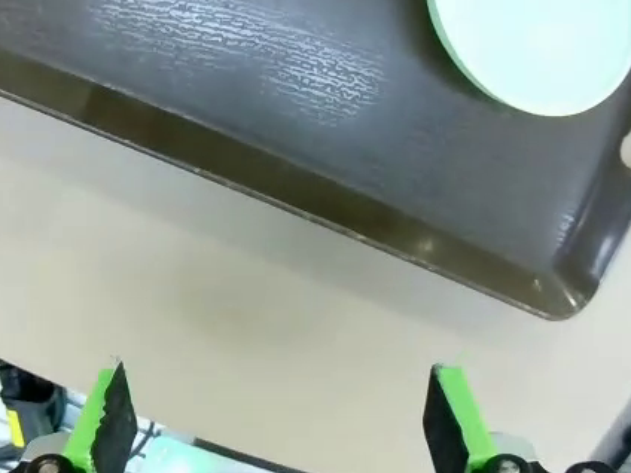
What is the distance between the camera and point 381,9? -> 252 millimeters.
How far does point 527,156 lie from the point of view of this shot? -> 286 millimeters.
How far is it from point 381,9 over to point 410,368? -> 205 millimeters.
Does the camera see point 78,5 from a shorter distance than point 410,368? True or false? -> True.
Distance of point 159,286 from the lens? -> 283 millimeters.
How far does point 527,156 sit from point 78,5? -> 252 millimeters.
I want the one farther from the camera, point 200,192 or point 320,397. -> Point 320,397.
